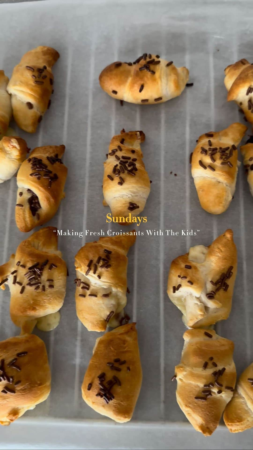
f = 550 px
Operator: Would you say the baked croissant at pixel column 205, row 379 is wider than 9.3 cm?
Options: No | Yes
Robot: No
Operator: Measure longest side of the baked croissant at pixel column 205, row 379.
Options: 6.4 cm | 9.2 cm | 13.2 cm
Robot: 9.2 cm
